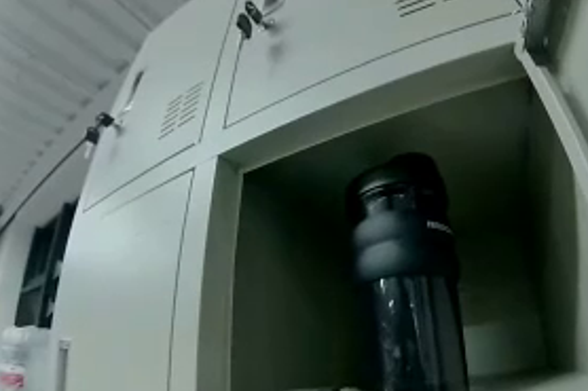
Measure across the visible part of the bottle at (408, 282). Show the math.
Real size ≈ 6.7 cm
Edges: (366, 287), (457, 278)
Size in the image = √((457 - 366)² + (287 - 278)²) = 91 px
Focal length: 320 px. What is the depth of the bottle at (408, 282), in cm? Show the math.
Distance = focal length · real size / size in the image = 320 · 6.7 / 91 = 23.6 cm
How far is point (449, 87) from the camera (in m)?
0.204
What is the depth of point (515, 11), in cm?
18.1
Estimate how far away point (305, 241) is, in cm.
32.2
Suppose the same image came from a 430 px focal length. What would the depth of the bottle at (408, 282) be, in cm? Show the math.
Distance = focal length · real size / size in the image = 430 · 6.7 / 91 = 31.7 cm
